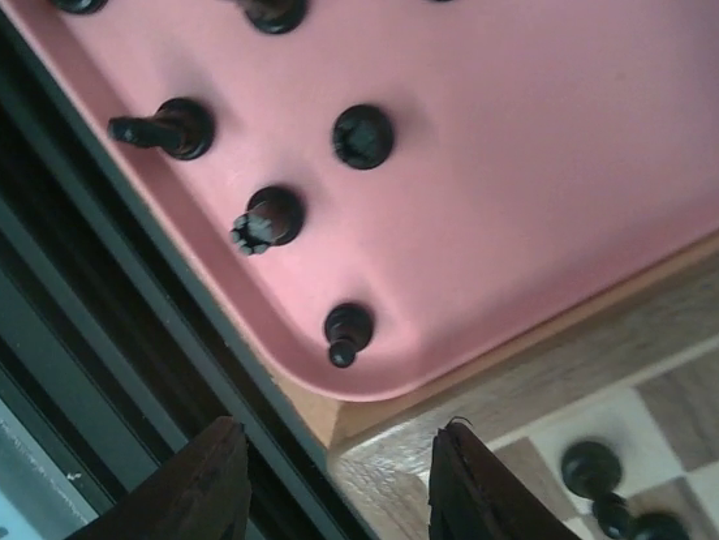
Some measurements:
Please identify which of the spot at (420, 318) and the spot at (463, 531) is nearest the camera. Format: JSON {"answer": "spot at (463, 531)"}
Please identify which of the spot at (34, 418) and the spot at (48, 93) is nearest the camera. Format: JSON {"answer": "spot at (48, 93)"}
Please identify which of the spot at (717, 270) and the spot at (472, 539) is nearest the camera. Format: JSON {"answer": "spot at (472, 539)"}
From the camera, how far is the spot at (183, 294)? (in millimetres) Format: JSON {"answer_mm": 184}
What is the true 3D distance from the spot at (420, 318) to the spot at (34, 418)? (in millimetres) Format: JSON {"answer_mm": 154}
